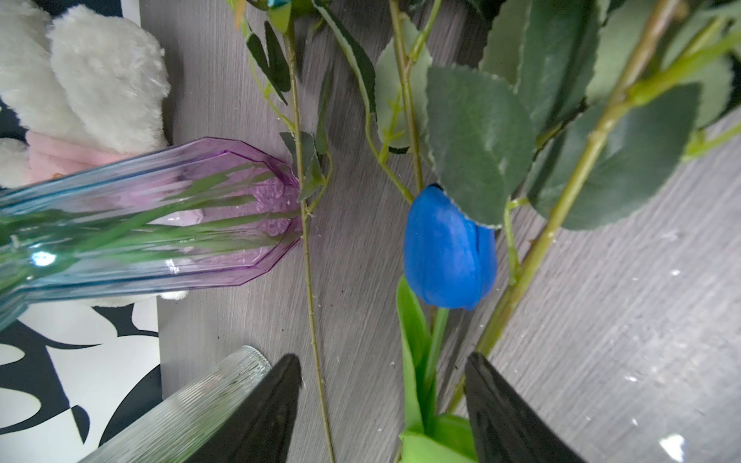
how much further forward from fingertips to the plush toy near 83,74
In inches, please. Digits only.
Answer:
6.3
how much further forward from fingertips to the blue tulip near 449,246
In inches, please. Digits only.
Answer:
0.4
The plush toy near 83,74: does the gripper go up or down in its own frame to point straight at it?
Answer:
up
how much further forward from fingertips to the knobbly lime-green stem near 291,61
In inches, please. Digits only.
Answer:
5.1
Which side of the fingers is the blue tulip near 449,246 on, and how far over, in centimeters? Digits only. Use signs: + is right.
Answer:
+2.3
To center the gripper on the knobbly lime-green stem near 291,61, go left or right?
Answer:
left
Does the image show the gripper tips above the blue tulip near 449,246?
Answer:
no
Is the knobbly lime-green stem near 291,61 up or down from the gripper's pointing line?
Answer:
up
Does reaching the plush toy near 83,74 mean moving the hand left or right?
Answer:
left
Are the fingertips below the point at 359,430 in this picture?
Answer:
no
